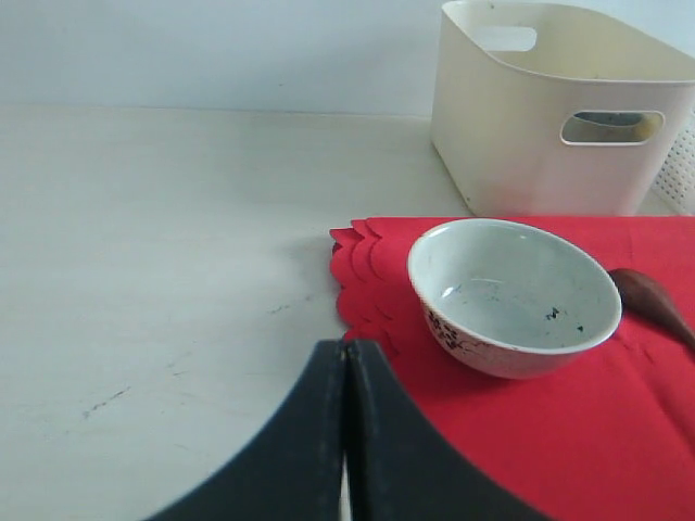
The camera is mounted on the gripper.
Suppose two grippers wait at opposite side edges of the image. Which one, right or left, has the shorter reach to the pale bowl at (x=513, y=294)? right
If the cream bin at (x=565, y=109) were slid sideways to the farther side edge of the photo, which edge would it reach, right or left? left
